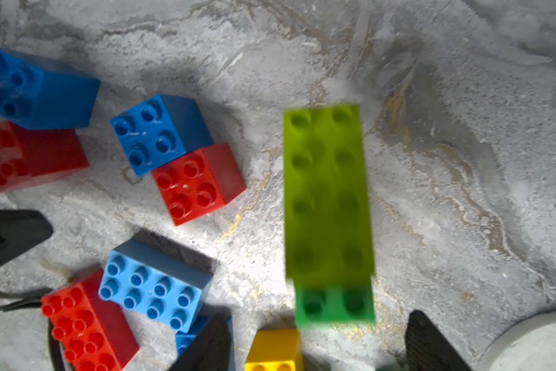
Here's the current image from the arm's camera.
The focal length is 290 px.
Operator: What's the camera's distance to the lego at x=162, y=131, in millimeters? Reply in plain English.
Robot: Measured from the camera, the lego at x=162, y=131 is 152 millimeters away.
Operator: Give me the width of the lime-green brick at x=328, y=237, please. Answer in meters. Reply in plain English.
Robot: The lime-green brick at x=328, y=237 is approximately 0.031 meters in width.
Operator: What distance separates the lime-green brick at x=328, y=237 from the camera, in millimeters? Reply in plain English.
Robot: The z-distance from the camera to the lime-green brick at x=328, y=237 is 105 millimeters.
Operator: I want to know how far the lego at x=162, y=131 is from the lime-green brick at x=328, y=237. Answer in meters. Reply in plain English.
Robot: The direct distance between the lego at x=162, y=131 and the lime-green brick at x=328, y=237 works out to 0.106 meters.
